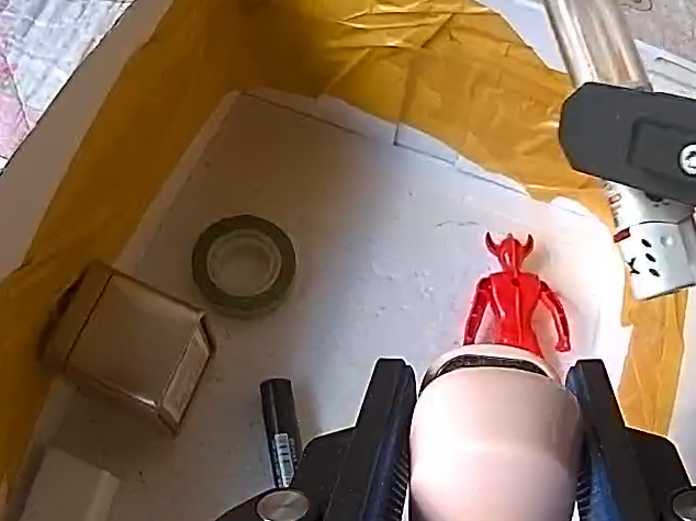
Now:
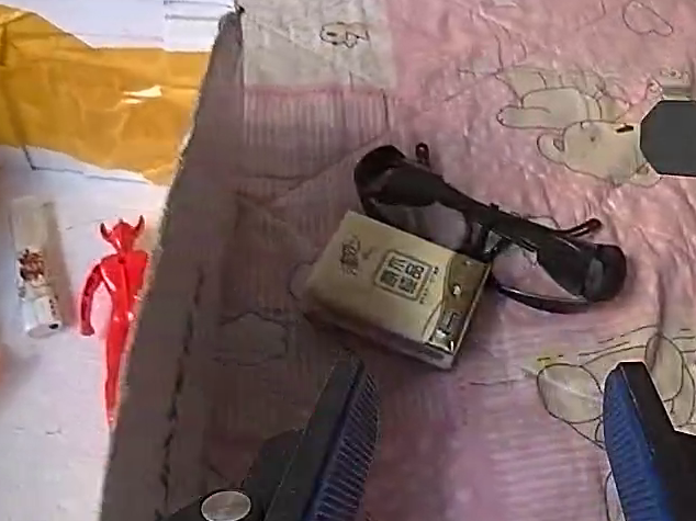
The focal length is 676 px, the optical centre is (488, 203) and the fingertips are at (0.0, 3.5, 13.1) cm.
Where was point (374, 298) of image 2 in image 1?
out of view
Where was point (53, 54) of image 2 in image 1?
[497, 59]
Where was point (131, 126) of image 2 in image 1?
[544, 146]
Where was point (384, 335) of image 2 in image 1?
out of view
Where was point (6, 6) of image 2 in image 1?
out of view
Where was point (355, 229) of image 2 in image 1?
out of view
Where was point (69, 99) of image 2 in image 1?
[488, 102]
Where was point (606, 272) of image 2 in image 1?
out of view
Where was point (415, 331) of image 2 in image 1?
out of view
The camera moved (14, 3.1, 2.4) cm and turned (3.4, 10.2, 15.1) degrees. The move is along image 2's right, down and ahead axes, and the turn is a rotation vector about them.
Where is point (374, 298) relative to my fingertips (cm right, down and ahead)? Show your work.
Same point in image 1: out of view, so can't triangulate
Estimated depth ≈ 29.3 cm
Right of the camera = (x − centre x) × depth / focal length = (374 − 488) × 29.3 / 676 = -4.9 cm
Down from the camera = (y − centre y) × depth / focal length = (298 − 203) × 29.3 / 676 = 4.1 cm
From the fingertips = (right, down, depth) − fingertips = (-4.9, 4.1, 29.3) − (0.0, 3.5, 13.1) = (-4.9, 0.6, 16.2) cm
Between the fingers? no
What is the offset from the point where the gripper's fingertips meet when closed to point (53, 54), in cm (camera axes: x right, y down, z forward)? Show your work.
Same point in image 1: (497, 59)
Lens distortion: too large to triangulate
Estimated depth ≈ 25.8 cm
Right of the camera ≈ -20.0 cm
Down from the camera ≈ -6.9 cm
From the fingertips = (right, down, depth) − fingertips = (-20.0, -6.9, 25.8) − (0.0, 3.5, 13.1) = (-20.0, -10.4, 12.7) cm
Between the fingers? no
